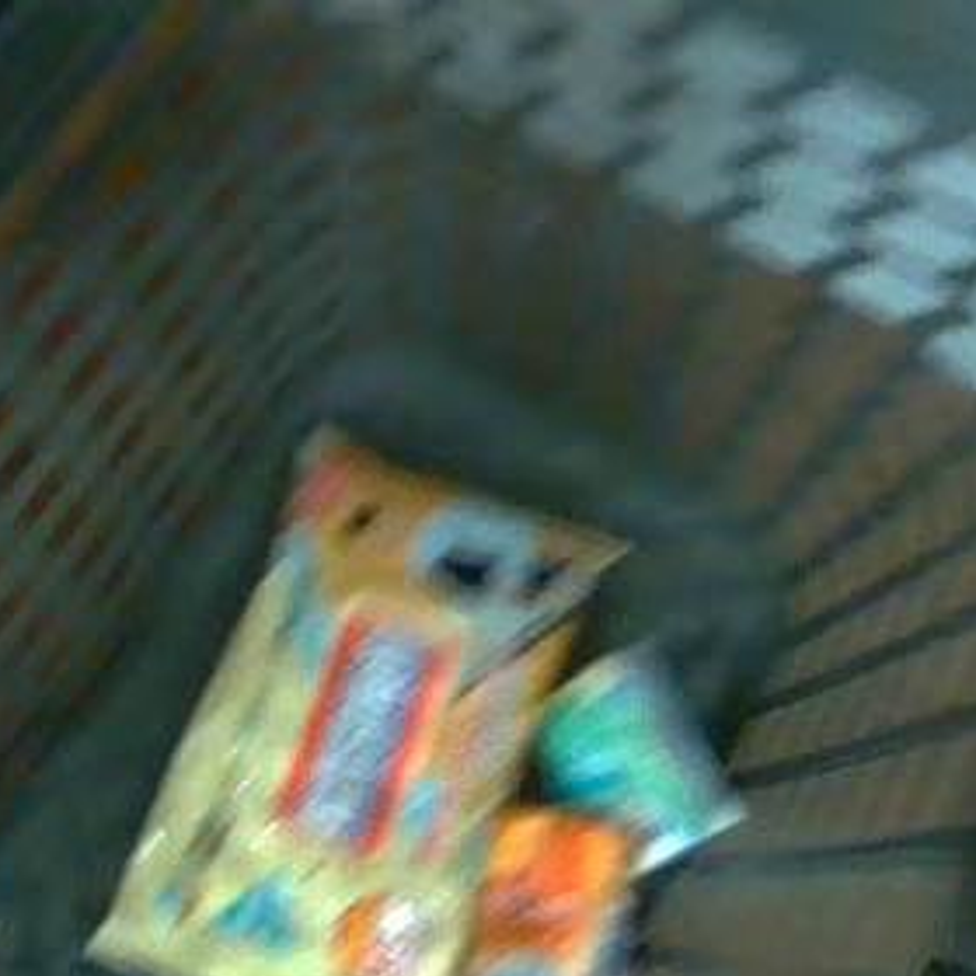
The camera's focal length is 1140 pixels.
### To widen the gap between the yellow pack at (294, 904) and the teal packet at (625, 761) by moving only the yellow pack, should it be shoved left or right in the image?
left

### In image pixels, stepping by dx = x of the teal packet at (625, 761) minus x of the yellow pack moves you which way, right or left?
right

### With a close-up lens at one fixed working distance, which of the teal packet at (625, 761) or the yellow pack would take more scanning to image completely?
the yellow pack

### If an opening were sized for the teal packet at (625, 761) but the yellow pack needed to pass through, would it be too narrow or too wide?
too narrow

